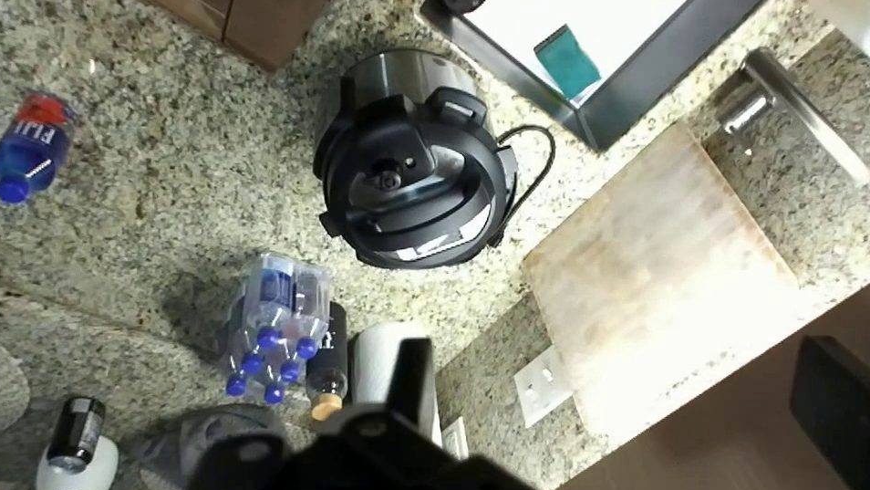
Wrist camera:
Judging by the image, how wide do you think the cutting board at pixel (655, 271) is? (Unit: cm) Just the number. 37
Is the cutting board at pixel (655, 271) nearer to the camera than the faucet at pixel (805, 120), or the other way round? faucet
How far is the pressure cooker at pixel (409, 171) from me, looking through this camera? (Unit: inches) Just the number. 30
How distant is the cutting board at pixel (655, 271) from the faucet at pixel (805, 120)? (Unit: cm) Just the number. 34
